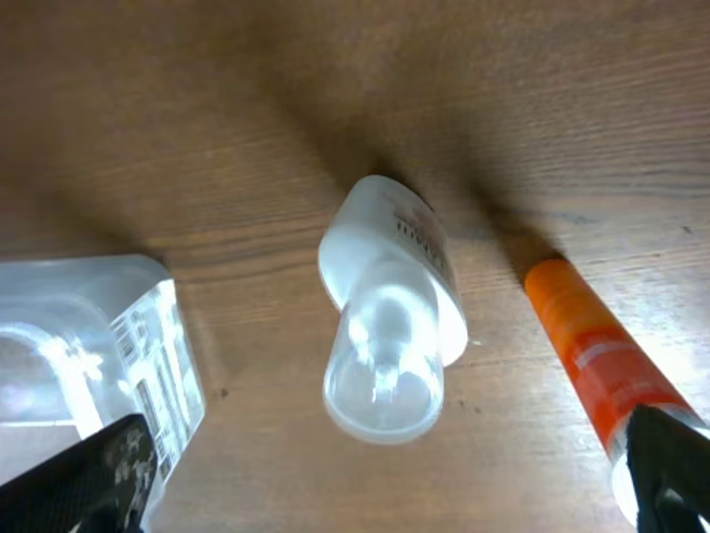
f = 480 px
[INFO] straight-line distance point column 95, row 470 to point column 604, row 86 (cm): 24
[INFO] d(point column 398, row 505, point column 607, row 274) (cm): 20
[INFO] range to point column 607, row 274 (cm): 24
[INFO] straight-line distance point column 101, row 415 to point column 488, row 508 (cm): 24
